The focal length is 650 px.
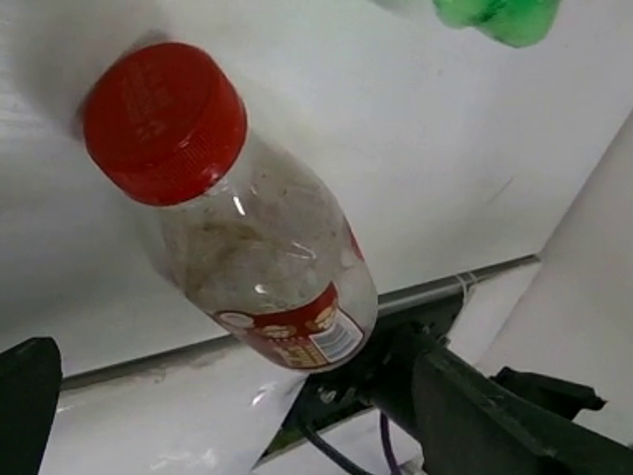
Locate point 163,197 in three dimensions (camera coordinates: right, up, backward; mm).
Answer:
(-39, 10, -165)

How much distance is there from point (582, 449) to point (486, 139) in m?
0.333

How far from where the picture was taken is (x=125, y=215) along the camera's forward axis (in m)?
0.202

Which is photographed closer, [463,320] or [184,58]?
[184,58]

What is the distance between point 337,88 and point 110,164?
0.117 meters

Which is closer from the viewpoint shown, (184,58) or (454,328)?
(184,58)

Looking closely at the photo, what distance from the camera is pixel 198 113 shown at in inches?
6.13

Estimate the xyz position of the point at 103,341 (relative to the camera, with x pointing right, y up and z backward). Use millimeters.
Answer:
(-77, -38, -228)

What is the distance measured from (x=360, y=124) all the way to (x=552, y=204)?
386mm

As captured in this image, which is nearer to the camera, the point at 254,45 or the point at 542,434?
the point at 542,434

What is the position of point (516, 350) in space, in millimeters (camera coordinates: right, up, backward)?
(214, -122, -715)

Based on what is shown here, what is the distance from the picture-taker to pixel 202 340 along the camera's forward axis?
28.0cm

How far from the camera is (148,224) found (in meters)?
0.212

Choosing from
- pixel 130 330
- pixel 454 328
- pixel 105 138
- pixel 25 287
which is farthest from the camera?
pixel 454 328

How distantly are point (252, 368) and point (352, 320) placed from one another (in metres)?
0.096

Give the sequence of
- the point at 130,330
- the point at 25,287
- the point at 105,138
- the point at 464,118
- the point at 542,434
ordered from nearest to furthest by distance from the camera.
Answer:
the point at 542,434
the point at 105,138
the point at 25,287
the point at 130,330
the point at 464,118

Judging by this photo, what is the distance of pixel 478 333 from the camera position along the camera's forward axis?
0.644 metres

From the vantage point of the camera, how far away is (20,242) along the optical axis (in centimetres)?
17.5

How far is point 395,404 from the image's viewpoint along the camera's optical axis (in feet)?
1.405

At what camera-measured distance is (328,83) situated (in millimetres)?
248

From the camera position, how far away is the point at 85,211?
0.616 ft

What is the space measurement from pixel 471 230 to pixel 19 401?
39.5cm

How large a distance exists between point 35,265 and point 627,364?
62.2 cm
